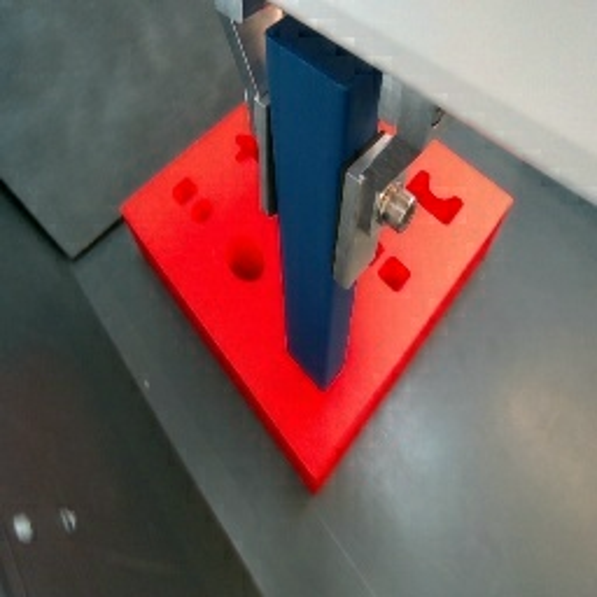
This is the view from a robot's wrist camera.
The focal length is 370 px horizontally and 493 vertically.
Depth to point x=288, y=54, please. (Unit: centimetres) 10.3
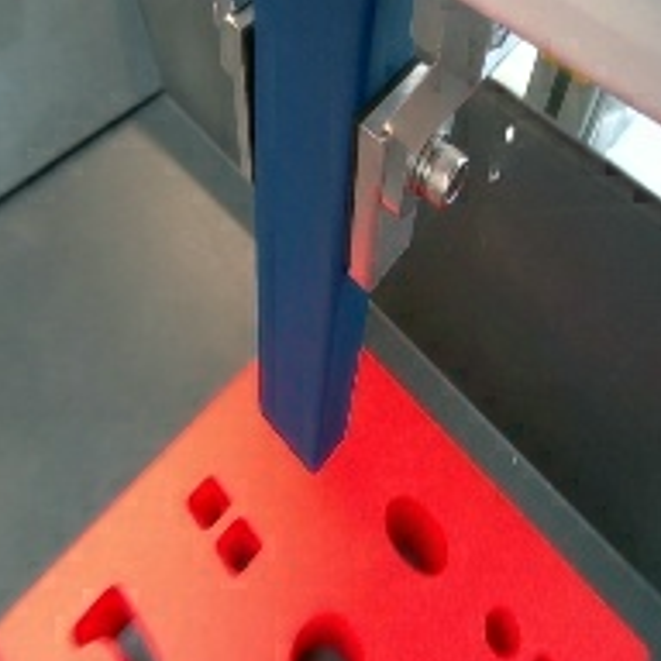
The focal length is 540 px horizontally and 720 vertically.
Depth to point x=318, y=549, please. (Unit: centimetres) 28.2
